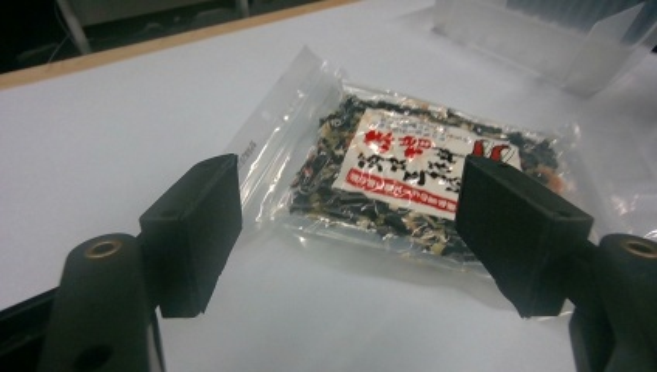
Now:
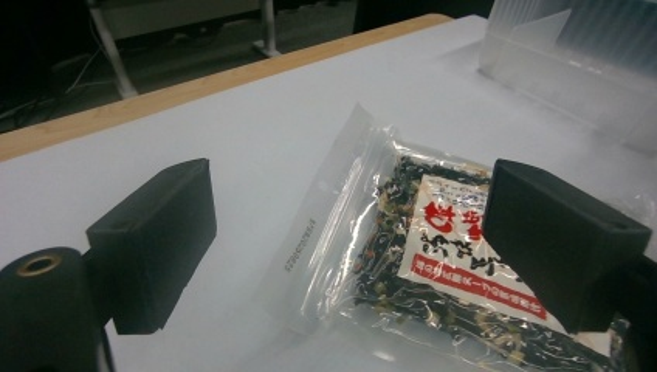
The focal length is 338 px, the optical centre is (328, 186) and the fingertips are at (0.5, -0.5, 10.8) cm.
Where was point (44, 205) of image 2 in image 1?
out of view
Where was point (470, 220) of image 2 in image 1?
[407, 143]
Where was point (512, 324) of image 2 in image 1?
[436, 223]
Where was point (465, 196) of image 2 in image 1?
[405, 124]
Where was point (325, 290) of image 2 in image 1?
[262, 202]
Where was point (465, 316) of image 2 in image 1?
[393, 218]
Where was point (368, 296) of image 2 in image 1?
[302, 205]
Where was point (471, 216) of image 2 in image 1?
[409, 140]
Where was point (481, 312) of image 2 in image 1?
[409, 214]
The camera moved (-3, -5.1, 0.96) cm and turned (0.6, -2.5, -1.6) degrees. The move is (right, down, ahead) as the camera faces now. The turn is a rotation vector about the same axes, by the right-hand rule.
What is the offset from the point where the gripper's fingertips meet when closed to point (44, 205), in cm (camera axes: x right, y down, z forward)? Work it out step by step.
Match in image 1: out of view, so can't triangulate
Depth ≈ 24.2 cm
Right of the camera ≈ -20.6 cm
Down from the camera ≈ 1.4 cm
From the fingertips = (right, down, depth) - fingertips = (-20.6, 1.4, 24.2) - (0.5, -0.5, 10.8) = (-21.1, 1.9, 13.4) cm
Between the fingers? no
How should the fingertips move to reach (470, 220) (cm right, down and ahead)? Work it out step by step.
Match in image 1: (407, 143)
Lens distortion: small
With the camera's turn undone = (407, 143) rotated by (-0.6, 2.5, 1.6) degrees = (424, 149)
Parallax in y = 149 - 220 = -71 px
Pixels from centre = 149 - 186 = -37 px
Depth = (focal length × move down - pixels from centre × move ahead) / parallax = (338 × (-5.1) - (-37) × 0.96) / (-71) = (-1723.8 - (-35.52)) / (-71) = -1688.28 / (-71) = 23.8 cm
Right of the camera = (x - centre x) × depth / focal length = (470 - 328) × 23.8 / 338 = 10.0 cm
Down from the camera = (y - centre y) × depth / focal length = (220 - 186) × 23.8 / 338 = 2.4 cm
From the fingertips = (right, down, depth) - fingertips = (10.0, 2.4, 23.8) - (0.5, -0.5, 10.8) = (9.5, 2.9, 13.0) cm
Between the fingers? no
